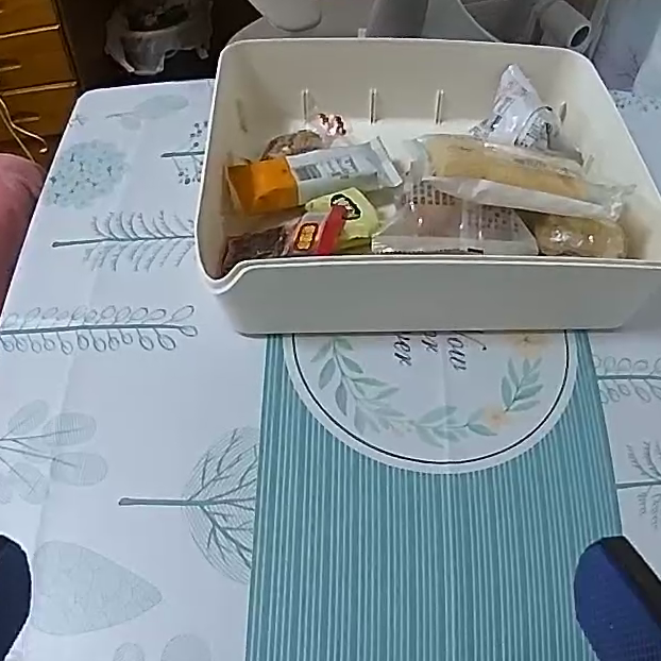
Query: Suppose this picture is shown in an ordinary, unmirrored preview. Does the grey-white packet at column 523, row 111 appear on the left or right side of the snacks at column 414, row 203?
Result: right
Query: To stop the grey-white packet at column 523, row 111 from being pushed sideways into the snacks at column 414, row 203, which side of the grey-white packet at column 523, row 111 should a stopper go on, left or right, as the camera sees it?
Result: left
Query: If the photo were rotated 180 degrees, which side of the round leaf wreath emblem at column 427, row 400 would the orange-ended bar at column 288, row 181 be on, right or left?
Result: right
